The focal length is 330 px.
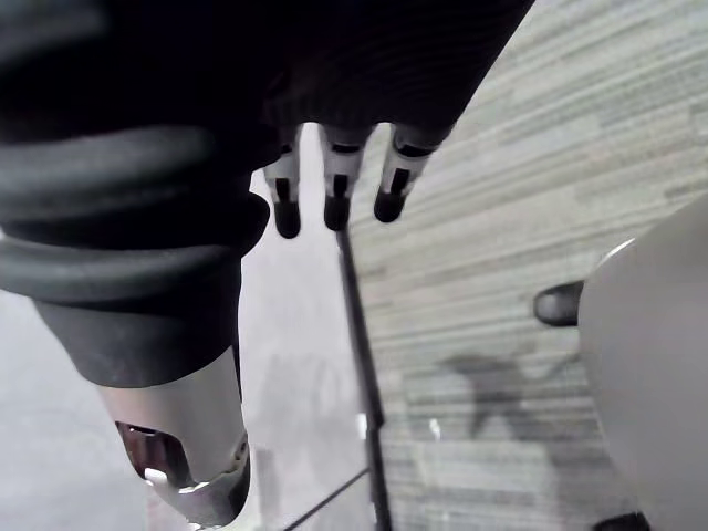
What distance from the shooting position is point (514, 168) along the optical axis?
22.22 inches

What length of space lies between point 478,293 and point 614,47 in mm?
433

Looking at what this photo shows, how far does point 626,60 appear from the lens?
1.638 feet

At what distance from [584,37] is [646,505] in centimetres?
67.0

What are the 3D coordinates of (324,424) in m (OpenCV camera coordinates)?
(-0.033, 0.231, 0.521)

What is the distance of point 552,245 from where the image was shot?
0.524 m

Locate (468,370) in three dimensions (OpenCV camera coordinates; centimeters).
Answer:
(20.9, 15.9, 56.7)

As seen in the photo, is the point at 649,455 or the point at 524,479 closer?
the point at 649,455

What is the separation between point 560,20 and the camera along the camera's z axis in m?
0.552

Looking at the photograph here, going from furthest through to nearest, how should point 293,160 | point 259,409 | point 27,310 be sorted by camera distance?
1. point 259,409
2. point 27,310
3. point 293,160

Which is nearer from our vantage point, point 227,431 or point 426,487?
point 227,431

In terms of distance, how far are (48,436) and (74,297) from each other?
0.968ft

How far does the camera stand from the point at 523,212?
55.0cm

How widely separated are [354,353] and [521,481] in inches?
12.97

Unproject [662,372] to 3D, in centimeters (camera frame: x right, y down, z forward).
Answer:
(13.0, 3.9, 13.5)

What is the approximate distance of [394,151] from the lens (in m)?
0.112

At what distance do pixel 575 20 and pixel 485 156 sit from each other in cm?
25.0

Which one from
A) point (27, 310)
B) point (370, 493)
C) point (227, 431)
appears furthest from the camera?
point (370, 493)

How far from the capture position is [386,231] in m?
0.674

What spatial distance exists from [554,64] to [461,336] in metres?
0.478

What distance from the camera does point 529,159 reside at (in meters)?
0.554

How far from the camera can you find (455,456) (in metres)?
0.561
